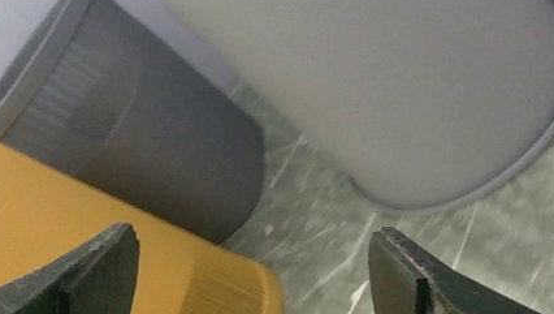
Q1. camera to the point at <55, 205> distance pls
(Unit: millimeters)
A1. Roughly 448 mm.

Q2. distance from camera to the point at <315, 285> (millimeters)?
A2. Roughly 532 mm.

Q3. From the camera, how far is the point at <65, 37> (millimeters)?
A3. Roughly 559 mm.

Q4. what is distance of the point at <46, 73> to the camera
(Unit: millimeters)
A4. Roughly 541 mm.

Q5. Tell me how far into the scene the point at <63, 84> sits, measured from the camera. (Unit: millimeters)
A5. Roughly 555 mm.

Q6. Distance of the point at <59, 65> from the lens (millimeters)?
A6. Roughly 553 mm.

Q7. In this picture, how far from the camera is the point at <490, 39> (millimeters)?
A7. Roughly 384 mm.

